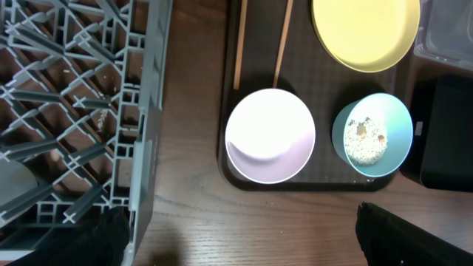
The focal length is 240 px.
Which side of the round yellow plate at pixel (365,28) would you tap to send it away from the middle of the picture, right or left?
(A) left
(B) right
(A)
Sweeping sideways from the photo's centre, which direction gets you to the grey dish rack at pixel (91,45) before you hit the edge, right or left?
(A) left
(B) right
(A)
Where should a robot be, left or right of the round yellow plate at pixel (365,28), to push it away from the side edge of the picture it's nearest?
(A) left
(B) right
(B)
